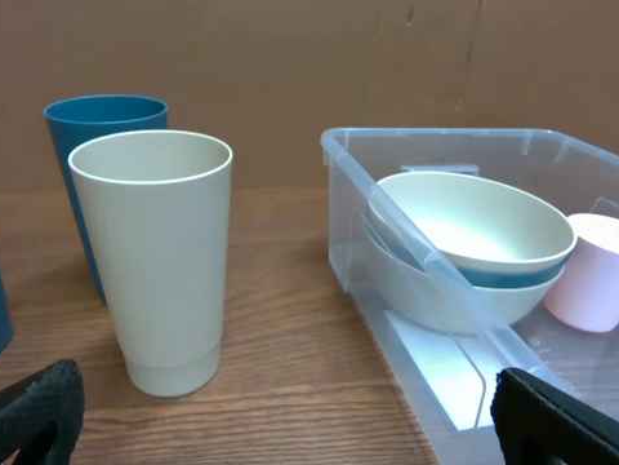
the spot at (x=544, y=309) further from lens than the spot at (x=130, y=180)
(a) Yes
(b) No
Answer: (a)
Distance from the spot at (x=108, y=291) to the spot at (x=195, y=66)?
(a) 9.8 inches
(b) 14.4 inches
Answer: (b)
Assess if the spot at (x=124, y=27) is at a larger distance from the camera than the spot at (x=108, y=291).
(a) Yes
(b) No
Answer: (a)
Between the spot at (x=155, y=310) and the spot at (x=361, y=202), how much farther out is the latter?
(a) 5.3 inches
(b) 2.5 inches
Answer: (b)
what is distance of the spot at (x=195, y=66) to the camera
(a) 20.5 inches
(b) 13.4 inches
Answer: (a)
